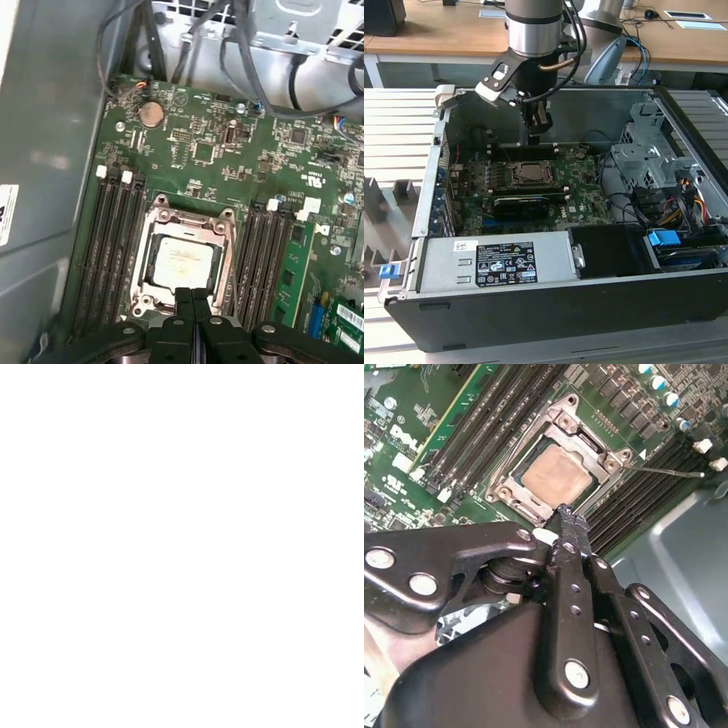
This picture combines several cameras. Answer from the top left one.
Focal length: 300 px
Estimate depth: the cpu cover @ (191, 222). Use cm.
24.2cm
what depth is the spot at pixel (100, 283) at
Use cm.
24.4cm
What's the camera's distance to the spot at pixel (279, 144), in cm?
25.1cm
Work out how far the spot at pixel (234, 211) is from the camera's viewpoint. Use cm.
24.9cm
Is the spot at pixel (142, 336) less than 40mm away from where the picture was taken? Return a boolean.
false
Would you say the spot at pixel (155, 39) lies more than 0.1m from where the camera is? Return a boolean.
true
